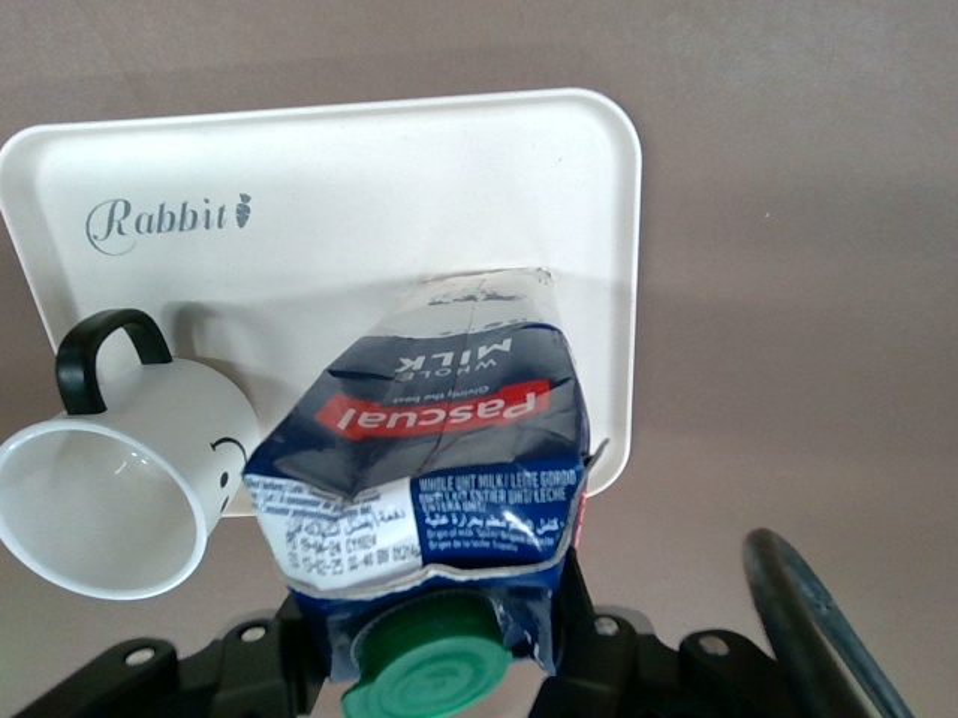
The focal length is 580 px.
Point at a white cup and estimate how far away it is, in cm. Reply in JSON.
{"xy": [114, 494], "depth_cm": 30.1}
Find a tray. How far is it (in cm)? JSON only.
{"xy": [267, 231], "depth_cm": 28.9}
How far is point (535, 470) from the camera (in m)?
0.106
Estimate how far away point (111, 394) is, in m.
0.260
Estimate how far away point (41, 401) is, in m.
0.328
